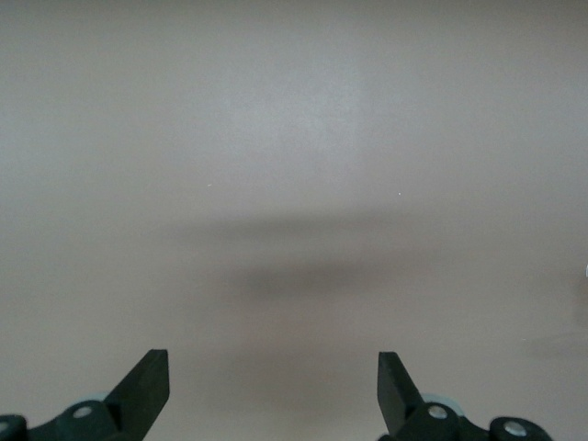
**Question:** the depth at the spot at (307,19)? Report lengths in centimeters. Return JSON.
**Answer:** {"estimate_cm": 47.2}

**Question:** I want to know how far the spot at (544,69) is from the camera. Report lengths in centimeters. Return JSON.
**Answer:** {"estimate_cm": 48.0}

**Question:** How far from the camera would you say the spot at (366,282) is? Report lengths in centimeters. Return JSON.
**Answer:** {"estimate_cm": 54.1}

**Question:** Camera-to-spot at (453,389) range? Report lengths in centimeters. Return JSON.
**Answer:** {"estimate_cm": 57.2}

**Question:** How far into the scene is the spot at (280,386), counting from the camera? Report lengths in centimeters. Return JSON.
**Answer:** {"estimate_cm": 57.5}

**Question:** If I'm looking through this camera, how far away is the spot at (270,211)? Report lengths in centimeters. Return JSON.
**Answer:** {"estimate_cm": 52.2}

